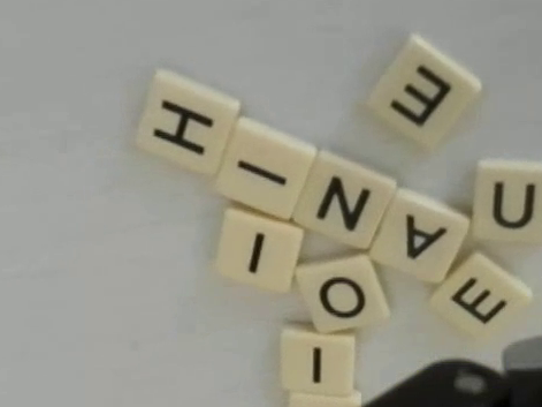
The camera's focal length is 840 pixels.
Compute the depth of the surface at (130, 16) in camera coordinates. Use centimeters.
Along the camera's viewing axis, the surface at (130, 16) is 18.5 centimeters out.
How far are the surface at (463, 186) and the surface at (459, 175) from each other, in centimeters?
The surface at (463, 186) and the surface at (459, 175) are 0.3 centimeters apart.
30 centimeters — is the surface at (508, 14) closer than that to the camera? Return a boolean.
True
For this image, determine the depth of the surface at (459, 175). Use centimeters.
Along the camera's viewing axis, the surface at (459, 175) is 18.4 centimeters out.
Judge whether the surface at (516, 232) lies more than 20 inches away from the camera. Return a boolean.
False
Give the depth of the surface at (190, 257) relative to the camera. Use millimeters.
From the viewpoint of this photo, the surface at (190, 257) is 209 millimeters away.
